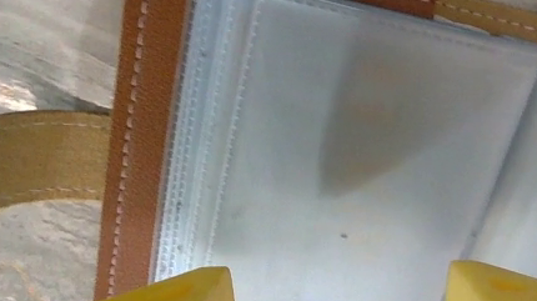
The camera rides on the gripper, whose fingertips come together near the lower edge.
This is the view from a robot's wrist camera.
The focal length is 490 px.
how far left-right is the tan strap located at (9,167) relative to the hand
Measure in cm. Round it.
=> Just about 7 cm to the left.
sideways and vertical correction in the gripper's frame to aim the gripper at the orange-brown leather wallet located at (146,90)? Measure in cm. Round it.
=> The gripper should go 4 cm to the left and 3 cm up.
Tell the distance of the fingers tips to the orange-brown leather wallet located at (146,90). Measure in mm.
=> Something like 54 mm.
